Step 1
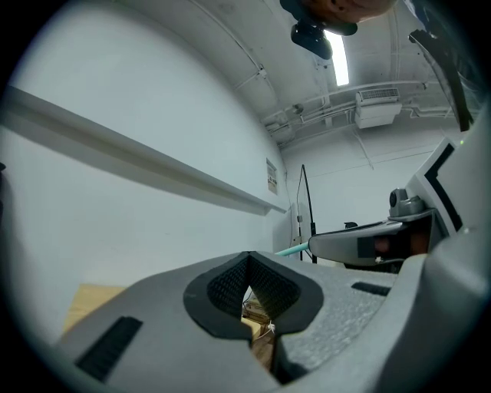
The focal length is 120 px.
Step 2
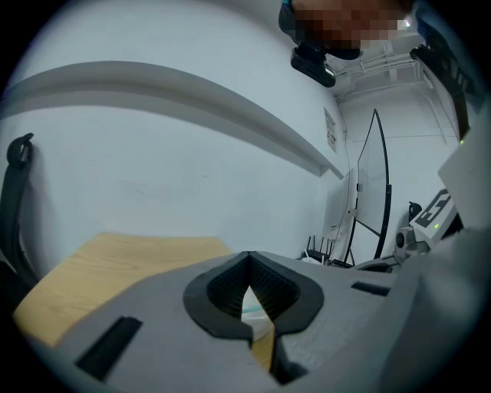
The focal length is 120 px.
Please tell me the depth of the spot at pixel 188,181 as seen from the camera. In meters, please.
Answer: ~0.54 metres.
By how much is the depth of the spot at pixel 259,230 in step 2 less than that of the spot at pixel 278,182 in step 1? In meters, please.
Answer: 1.29 metres.
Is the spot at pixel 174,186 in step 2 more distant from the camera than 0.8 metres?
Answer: No.
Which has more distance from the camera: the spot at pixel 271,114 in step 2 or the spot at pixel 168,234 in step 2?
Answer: The spot at pixel 271,114 in step 2.
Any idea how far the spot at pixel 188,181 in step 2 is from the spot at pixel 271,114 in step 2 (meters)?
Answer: ~0.61 metres.
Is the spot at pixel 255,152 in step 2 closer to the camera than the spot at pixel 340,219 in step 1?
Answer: Yes.
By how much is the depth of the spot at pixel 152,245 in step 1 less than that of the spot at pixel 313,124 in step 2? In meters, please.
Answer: 0.37 metres.
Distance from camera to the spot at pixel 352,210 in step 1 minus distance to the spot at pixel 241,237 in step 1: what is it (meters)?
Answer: ~0.41 metres.
